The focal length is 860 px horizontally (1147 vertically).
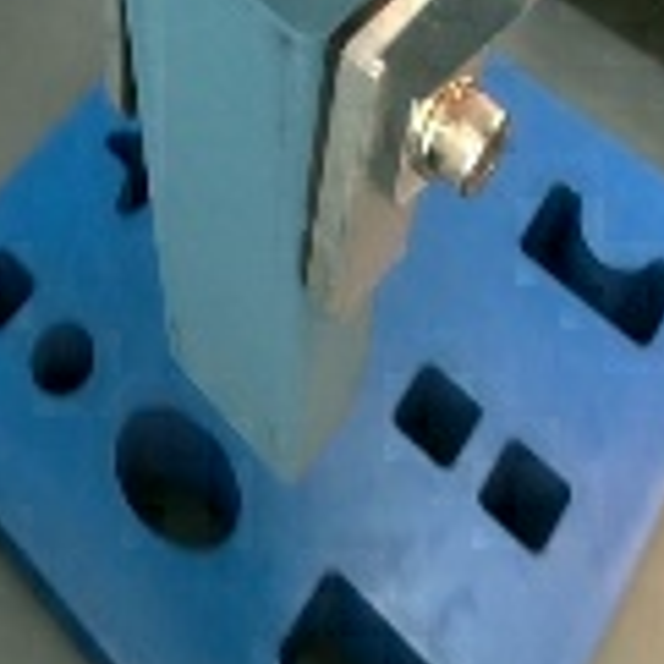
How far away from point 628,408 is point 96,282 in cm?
18.1

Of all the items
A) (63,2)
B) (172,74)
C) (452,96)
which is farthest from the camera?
(63,2)

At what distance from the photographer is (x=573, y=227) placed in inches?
13.14

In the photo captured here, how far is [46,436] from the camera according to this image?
0.27m

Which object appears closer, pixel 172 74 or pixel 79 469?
pixel 172 74

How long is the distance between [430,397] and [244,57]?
194 mm

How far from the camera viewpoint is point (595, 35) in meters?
0.44

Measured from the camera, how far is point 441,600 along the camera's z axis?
263mm

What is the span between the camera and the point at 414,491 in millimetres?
277

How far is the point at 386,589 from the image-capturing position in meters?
0.26

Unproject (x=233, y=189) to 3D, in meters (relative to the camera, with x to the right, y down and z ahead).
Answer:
(-0.017, -0.018, 0.147)

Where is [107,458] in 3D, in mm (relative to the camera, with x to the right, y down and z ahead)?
(-72, 30, 269)

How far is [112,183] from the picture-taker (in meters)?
0.31

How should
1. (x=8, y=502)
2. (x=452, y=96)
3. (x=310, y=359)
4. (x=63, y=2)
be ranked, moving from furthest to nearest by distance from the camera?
(x=63, y=2), (x=8, y=502), (x=310, y=359), (x=452, y=96)

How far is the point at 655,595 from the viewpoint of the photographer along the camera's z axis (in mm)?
327

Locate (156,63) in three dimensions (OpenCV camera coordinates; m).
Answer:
(-0.030, -0.034, 0.142)

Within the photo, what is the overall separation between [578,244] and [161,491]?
16.6 centimetres

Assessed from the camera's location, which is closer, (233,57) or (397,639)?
(233,57)

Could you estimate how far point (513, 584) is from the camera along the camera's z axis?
0.27 m

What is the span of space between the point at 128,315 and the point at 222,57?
0.17 m

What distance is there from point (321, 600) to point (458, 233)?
112 millimetres

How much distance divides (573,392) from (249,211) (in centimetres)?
17.9
